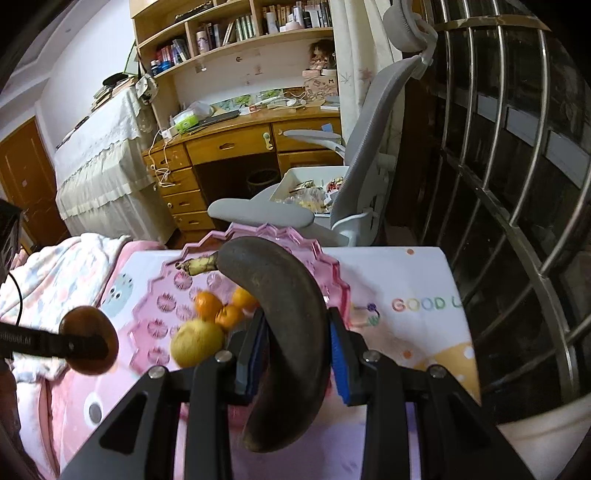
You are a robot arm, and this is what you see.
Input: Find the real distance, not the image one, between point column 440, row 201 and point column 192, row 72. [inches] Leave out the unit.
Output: 66.6
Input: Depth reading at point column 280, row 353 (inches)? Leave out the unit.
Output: 3.7
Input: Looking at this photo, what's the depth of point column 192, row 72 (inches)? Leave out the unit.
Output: 42.3
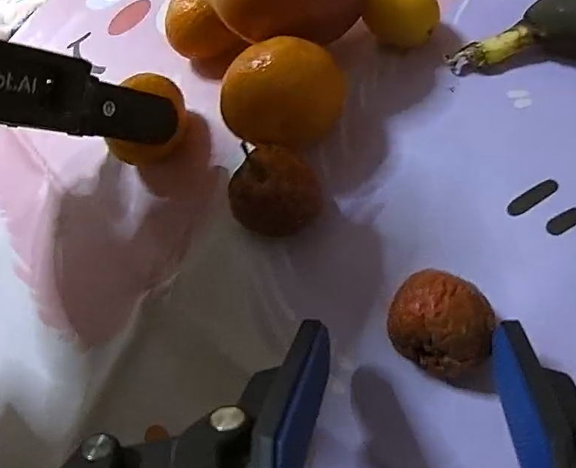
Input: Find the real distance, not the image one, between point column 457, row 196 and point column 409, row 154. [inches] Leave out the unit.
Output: 1.0
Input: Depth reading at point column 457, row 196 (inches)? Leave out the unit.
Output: 5.9
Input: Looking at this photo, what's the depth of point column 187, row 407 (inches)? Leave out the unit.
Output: 6.0
